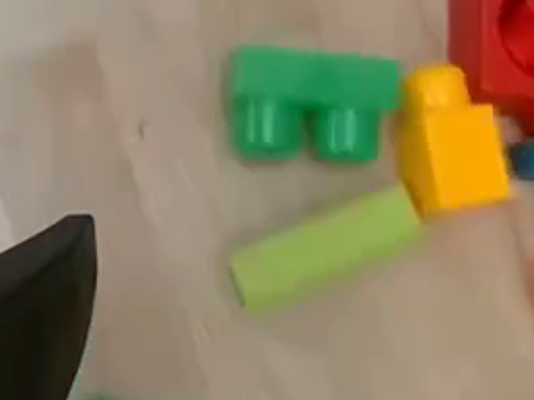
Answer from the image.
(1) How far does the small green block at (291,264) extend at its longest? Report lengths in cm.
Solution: Measured along its longest side, the small green block at (291,264) is about 7.2 centimetres.
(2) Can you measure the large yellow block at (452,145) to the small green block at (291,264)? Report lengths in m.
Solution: Measured point to point, the large yellow block at (452,145) and the small green block at (291,264) are 0.076 metres apart.
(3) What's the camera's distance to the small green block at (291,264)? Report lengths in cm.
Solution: Along the camera's viewing axis, the small green block at (291,264) is 24.1 centimetres out.
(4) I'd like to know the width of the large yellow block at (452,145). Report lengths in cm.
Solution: To grasp the large yellow block at (452,145), the gripper must open about 3.9 centimetres.
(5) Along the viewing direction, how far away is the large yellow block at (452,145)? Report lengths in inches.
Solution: The estimated depth of the large yellow block at (452,145) from the camera is 10.0 inches.
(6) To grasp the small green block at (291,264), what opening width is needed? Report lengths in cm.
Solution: The small green block at (291,264) is approximately 2.4 centimetres in width.
